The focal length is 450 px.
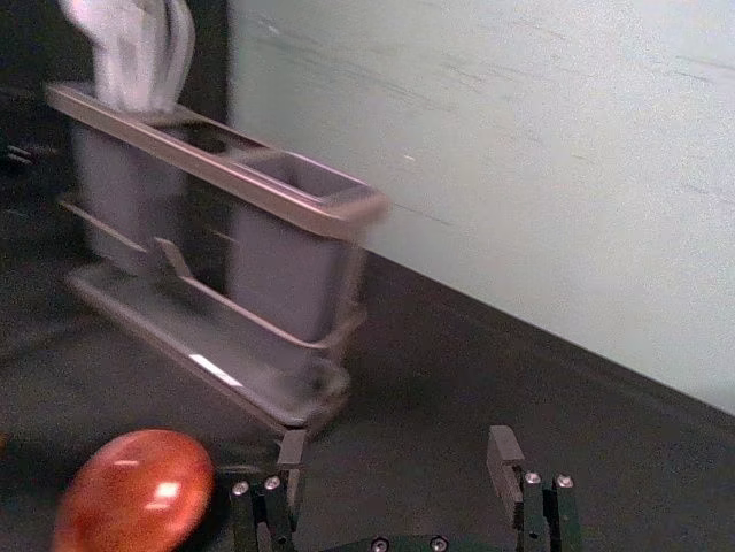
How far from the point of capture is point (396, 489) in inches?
11.00

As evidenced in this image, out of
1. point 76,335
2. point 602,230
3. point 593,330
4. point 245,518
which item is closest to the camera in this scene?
point 245,518

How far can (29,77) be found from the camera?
74.0 centimetres

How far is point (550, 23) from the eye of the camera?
0.642 metres

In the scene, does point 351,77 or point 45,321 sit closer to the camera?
point 45,321

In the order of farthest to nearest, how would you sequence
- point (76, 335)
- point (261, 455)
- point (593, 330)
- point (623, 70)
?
point (593, 330), point (623, 70), point (76, 335), point (261, 455)

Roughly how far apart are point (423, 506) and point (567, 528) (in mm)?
174

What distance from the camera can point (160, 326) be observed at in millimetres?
342

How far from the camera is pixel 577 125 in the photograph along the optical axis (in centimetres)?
67.4

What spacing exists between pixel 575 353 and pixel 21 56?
3.013 ft

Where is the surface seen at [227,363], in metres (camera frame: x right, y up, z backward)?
(-0.098, -0.062, -0.321)

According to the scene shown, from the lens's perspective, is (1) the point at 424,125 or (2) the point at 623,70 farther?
(1) the point at 424,125

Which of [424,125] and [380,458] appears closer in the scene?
[380,458]

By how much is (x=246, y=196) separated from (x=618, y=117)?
619 mm

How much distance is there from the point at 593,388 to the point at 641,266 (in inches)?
14.99

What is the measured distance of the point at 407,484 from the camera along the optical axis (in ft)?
0.933

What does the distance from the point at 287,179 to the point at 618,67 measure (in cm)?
57.5

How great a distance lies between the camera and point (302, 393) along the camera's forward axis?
307 millimetres

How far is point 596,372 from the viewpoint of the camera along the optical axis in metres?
0.441

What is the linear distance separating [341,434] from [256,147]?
198 mm

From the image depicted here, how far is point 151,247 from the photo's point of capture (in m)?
0.340

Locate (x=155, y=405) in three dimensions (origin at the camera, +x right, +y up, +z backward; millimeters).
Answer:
(-137, -83, -292)

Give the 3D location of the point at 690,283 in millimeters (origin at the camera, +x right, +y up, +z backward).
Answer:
(492, -10, -680)
